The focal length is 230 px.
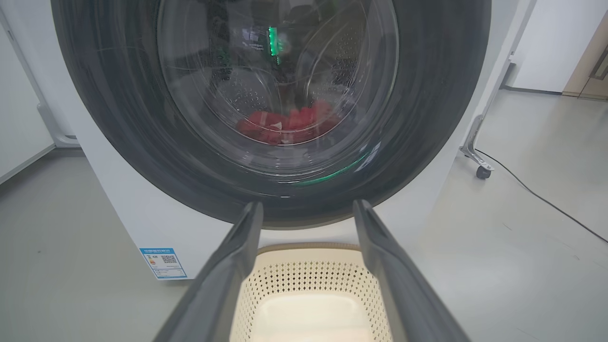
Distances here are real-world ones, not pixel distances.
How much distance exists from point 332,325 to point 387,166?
336 millimetres

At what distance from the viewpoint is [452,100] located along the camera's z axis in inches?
11.29

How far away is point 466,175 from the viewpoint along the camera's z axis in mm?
1013

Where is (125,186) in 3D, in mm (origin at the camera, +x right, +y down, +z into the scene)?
(-285, 7, 361)

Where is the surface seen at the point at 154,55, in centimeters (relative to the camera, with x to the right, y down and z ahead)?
(-18.4, -15.4, 27.5)

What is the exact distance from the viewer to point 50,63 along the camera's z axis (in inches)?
9.92

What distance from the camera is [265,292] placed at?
0.477 meters

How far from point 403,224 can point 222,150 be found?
36.6 centimetres

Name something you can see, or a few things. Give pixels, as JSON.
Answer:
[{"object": "washing machine door", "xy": [118, 119]}, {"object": "clothes", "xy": [285, 126]}]

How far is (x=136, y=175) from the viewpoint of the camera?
0.349 m

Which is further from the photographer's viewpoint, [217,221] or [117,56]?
[217,221]

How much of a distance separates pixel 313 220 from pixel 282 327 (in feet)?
0.767

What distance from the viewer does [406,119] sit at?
1.021 ft

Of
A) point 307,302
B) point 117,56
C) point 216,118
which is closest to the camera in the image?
point 117,56

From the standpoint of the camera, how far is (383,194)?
35.4cm

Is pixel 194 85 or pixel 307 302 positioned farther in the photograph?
pixel 307 302

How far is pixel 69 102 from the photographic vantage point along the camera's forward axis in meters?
0.278

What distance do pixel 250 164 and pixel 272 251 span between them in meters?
0.184
